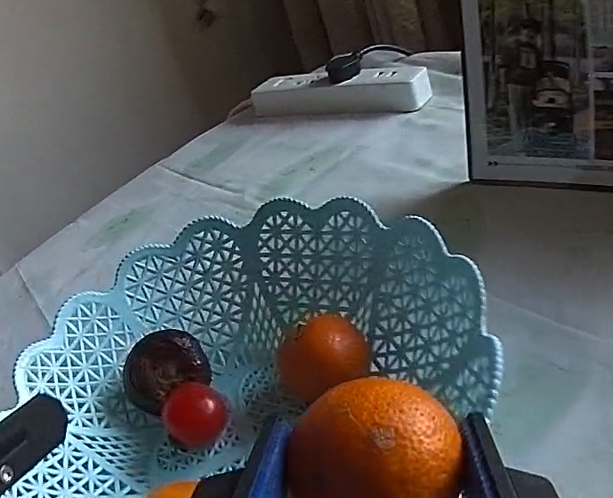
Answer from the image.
Let me check the distance from the dark round fruit @ (166, 371) to point (192, 132).
(1) 68.6 cm
(2) 150.9 cm
Answer: 1
If I'm looking through this camera, how far away is point (368, 129)?
(1) 11.3 cm
(2) 18.1 cm
(3) 46.4 cm
(4) 29.0 cm
Answer: 3
what depth is point (159, 19) at
(1) 133.7 cm
(2) 78.0 cm
Answer: 2
the depth at the dark round fruit @ (166, 371)?
(1) 43.3 cm
(2) 13.6 cm
(3) 24.3 cm
Answer: 3
